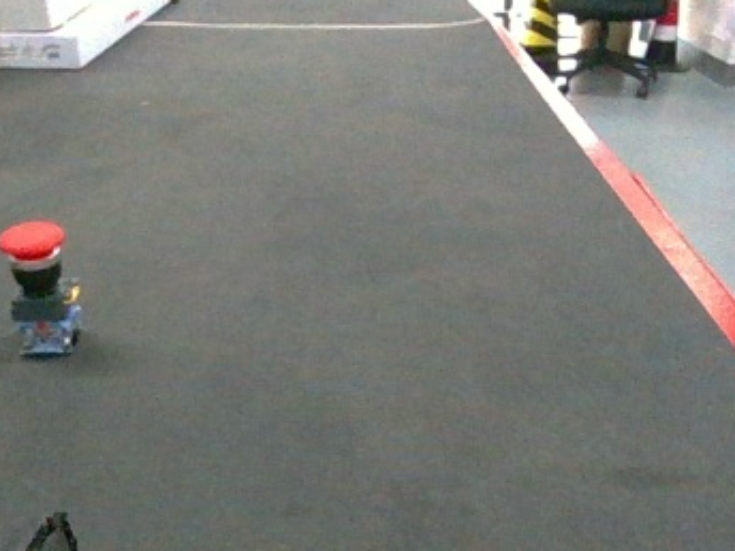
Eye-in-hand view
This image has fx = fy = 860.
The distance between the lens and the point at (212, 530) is 0.397 metres.
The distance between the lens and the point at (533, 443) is 0.467 metres.
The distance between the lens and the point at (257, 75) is 1.170 metres.
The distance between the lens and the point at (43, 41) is 1.172 metres.
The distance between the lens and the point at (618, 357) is 0.554 metres.
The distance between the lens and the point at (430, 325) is 0.586 metres.
